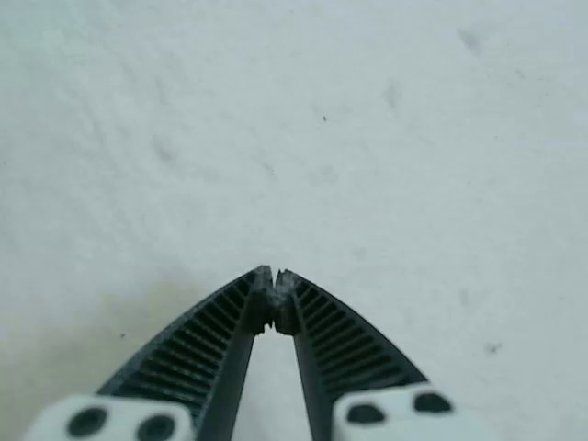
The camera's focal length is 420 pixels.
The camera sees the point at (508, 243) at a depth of 10 in.
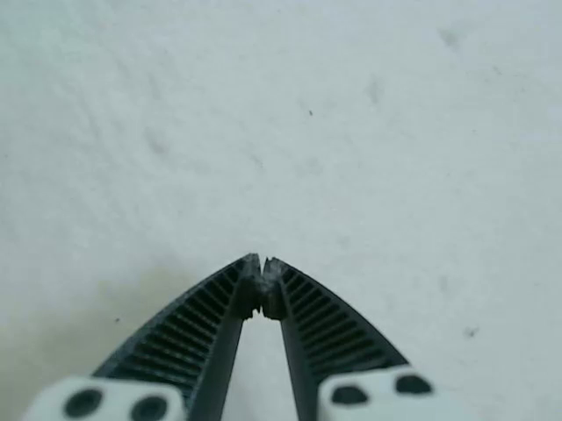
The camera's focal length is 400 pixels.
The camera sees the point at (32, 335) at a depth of 7 in.
